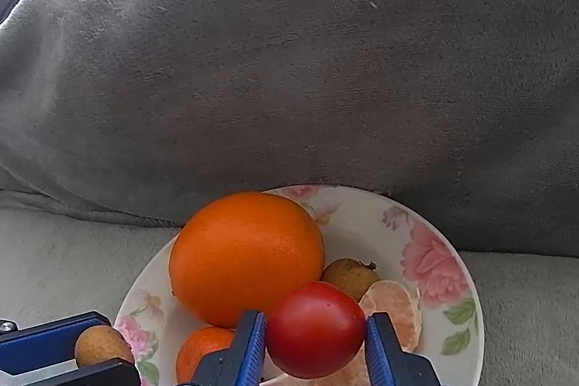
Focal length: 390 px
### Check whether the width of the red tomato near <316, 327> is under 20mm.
no

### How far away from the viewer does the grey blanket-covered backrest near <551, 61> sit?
115mm

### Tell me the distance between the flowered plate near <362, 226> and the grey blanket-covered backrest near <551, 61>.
126mm

